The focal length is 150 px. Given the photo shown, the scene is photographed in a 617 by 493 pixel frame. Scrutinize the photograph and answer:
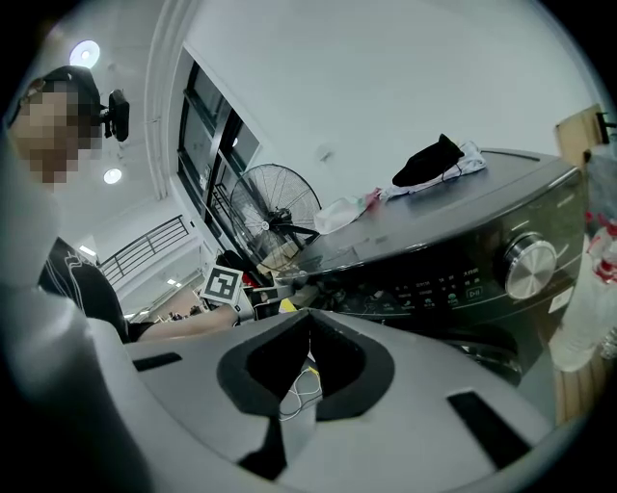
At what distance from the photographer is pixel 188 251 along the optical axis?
4112 millimetres

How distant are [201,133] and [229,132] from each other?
1307 mm

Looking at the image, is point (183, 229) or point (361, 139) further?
point (183, 229)

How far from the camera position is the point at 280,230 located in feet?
3.56

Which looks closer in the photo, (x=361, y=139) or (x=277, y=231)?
(x=361, y=139)

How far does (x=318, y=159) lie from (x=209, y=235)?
4282 millimetres

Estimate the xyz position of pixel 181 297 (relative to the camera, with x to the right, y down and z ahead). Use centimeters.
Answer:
(-419.7, 183.4, 367.2)

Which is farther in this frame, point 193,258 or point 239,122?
point 193,258

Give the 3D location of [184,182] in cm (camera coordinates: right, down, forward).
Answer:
(-392.5, -185.1, 353.3)

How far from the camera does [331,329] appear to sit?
7.5 cm

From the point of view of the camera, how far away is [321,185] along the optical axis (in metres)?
1.02

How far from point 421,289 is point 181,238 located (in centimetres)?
595.4

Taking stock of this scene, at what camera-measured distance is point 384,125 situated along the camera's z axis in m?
0.60

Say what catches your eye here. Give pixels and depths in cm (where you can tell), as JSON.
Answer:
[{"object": "detergent drawer", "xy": [336, 276], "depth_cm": 21.8}, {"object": "round dial", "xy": [527, 265]}]

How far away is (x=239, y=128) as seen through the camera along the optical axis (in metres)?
1.63

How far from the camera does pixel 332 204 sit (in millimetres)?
456

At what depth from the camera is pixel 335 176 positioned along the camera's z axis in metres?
0.92

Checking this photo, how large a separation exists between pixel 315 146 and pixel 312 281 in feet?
3.12
